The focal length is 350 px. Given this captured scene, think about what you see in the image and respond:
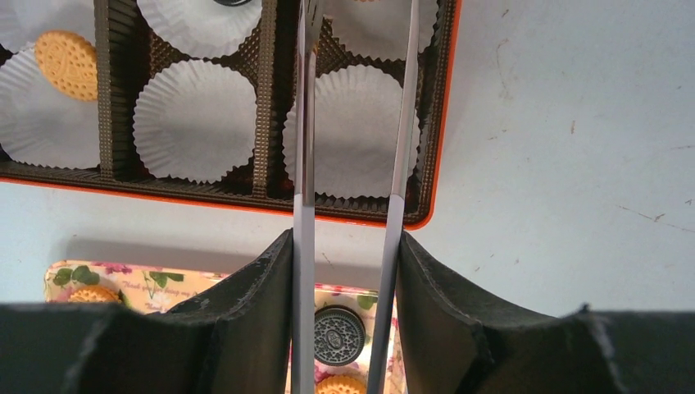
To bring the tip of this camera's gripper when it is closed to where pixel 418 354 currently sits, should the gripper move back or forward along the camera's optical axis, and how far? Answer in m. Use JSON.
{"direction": "back", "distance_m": 0.057}

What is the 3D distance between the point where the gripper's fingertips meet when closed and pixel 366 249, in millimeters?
122

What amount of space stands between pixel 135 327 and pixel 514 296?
27.5 cm

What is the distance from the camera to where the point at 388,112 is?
0.233 metres

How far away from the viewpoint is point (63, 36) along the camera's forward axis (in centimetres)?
22.9

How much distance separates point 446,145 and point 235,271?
189mm

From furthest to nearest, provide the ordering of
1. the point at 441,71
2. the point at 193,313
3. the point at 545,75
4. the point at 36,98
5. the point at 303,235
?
the point at 36,98 → the point at 545,75 → the point at 441,71 → the point at 303,235 → the point at 193,313

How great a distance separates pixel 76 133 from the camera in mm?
267

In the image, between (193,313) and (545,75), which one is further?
(545,75)

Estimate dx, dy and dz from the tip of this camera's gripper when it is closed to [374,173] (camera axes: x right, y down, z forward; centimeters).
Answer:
(1.9, -3.3, 9.8)

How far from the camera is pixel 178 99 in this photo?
0.806ft

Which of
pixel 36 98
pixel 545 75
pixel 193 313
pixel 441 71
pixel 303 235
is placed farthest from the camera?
pixel 36 98

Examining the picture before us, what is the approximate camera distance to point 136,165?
0.243 meters

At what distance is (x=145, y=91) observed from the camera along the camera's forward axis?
235mm

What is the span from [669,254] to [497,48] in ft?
0.620

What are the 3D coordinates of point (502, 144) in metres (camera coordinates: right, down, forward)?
(0.106, -0.036, 0.245)

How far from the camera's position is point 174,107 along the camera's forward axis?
0.248 m

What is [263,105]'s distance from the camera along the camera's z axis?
213 mm

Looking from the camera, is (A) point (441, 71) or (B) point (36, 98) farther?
(B) point (36, 98)

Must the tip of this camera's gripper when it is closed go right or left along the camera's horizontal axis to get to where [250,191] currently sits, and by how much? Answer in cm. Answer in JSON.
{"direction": "left", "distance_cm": 6.5}

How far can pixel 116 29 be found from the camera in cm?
21.7

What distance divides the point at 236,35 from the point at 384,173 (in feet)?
0.445

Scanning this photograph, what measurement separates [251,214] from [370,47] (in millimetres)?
149

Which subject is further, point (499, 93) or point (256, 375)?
point (499, 93)

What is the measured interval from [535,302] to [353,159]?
0.566ft

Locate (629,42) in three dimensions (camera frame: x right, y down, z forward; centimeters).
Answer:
(18.0, -9.9, 22.5)

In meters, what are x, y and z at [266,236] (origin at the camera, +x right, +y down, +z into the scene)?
(-0.065, 0.031, 0.275)
